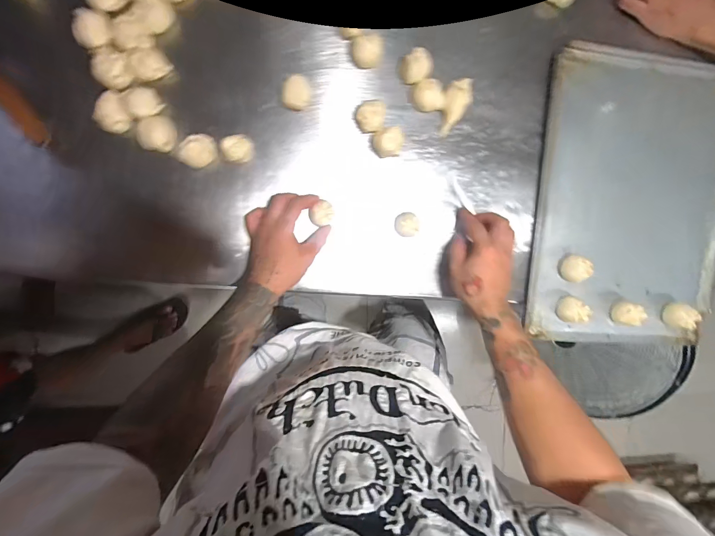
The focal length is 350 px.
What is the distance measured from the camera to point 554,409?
1.296 ft

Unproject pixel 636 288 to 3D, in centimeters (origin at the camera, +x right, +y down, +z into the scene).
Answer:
(46.9, 3.4, 59.0)

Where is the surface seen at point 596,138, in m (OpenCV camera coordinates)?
(0.376, -0.204, 0.552)

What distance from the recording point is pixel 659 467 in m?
1.559

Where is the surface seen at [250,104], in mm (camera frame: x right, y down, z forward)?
(-147, -227, 485)

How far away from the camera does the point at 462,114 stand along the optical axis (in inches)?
21.07

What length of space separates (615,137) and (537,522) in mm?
568

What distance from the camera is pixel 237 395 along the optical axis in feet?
1.589

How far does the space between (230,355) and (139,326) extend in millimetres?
1036

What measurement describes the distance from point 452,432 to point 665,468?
1911 millimetres

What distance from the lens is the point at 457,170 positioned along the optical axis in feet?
1.810

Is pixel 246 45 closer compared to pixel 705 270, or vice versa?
pixel 246 45

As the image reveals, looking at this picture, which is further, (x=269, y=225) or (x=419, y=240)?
(x=419, y=240)

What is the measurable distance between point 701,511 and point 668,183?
55.53 inches

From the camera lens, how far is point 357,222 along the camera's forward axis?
572mm

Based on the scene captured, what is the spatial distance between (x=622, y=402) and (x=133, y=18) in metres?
1.376

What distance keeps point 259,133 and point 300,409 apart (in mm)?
370

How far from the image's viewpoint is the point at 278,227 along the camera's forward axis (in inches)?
18.38

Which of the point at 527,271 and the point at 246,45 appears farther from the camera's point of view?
the point at 527,271

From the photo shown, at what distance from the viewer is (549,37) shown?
0.527m

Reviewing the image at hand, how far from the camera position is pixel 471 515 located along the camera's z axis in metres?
0.227
